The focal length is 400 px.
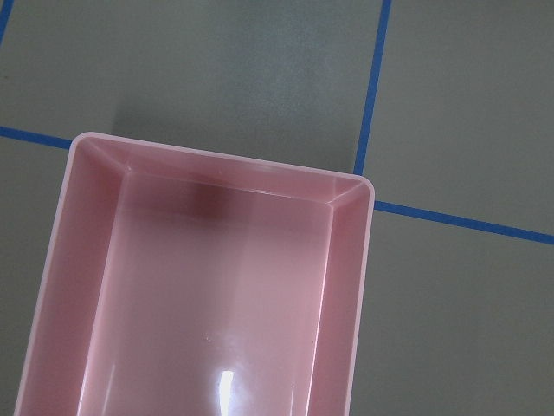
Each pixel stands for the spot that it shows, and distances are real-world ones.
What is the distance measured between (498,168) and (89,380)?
1.577ft

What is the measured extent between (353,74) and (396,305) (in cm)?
25.5

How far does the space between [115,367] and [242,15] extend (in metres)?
0.390

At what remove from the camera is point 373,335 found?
41.6 cm

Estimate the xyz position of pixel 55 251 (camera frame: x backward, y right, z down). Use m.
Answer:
(-0.305, -0.170, 0.034)

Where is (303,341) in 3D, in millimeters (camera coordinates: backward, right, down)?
(-407, 26, 137)

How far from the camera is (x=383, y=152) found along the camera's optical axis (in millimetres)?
438

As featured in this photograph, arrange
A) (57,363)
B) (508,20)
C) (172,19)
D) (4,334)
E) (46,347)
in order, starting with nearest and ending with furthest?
(46,347)
(57,363)
(4,334)
(172,19)
(508,20)

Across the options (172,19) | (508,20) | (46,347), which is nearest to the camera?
(46,347)

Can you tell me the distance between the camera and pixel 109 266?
0.398 m

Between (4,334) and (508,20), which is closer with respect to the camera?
(4,334)

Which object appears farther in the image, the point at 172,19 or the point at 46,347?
the point at 172,19

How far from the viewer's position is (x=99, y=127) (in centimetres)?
41.6

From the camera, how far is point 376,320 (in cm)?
41.8

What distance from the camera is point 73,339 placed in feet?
1.160

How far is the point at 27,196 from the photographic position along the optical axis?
40.2 cm

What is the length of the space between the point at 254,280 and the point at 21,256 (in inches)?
9.13

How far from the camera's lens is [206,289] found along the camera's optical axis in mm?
404

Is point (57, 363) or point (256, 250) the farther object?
point (256, 250)

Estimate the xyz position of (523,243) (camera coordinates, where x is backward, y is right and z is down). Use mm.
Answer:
(-439, 270, 40)

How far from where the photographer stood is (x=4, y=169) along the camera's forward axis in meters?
0.404

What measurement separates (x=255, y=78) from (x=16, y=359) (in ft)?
1.215

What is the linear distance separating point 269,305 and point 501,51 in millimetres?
392
